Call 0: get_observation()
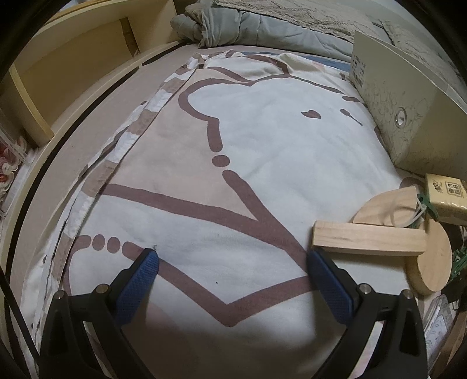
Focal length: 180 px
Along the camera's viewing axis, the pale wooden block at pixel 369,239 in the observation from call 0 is 9.2 cm out.
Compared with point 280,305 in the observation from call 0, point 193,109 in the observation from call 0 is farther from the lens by 8.9 cm.
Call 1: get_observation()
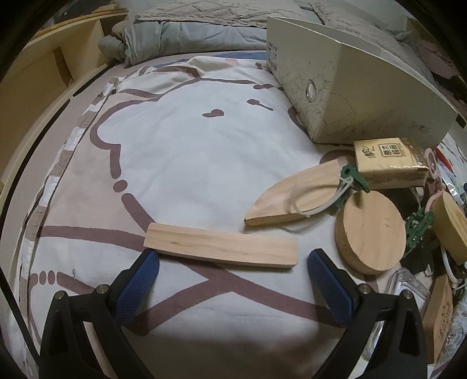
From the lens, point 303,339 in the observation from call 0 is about 7.4 cm away.
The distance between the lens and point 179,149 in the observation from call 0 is 14.7 cm.
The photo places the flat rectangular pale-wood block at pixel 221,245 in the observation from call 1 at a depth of 10.3 cm.
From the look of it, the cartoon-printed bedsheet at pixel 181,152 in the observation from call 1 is 15.8 cm from the camera.
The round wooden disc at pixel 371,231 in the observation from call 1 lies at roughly 9.8 cm from the camera.
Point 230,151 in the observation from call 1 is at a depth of 15.9 cm.
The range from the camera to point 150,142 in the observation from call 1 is 16.4 cm.
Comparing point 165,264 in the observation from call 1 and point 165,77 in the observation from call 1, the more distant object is point 165,77 in the observation from call 1.
